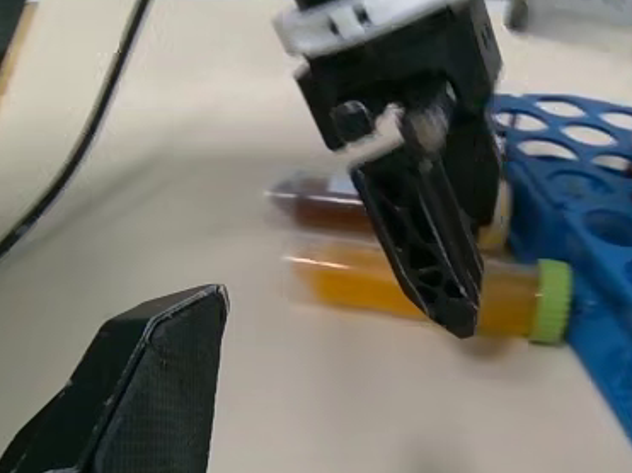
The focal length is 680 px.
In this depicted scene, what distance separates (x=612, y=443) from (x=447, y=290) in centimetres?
8.5

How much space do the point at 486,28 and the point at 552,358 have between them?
0.13 meters

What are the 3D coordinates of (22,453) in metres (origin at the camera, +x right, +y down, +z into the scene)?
(-0.027, 0.020, 0.063)

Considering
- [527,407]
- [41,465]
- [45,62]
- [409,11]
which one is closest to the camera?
[41,465]

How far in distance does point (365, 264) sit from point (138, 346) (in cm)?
20.2

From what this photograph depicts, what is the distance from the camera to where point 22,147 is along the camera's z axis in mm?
381

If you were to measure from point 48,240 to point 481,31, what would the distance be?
207 millimetres

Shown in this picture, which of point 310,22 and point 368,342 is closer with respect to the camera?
point 310,22

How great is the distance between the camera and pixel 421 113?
191mm

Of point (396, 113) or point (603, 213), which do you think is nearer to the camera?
point (396, 113)

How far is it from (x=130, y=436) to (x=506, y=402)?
7.63 inches

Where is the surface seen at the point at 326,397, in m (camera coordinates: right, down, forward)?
(0.004, 0.057, 0.235)

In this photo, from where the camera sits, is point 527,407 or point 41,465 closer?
point 41,465

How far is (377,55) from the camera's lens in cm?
19.9

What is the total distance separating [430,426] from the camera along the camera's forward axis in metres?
0.23

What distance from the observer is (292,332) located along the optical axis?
264 millimetres

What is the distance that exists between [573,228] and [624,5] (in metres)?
0.11

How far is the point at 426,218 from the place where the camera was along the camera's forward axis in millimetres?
196

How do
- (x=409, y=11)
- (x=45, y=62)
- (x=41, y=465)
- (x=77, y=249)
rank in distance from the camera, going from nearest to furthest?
(x=41, y=465), (x=409, y=11), (x=77, y=249), (x=45, y=62)

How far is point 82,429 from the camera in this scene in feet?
0.21

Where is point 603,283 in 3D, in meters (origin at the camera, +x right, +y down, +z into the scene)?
(0.107, 0.017, 0.241)

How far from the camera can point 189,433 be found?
3.35 inches

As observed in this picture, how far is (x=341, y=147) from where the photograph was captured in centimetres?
21.3
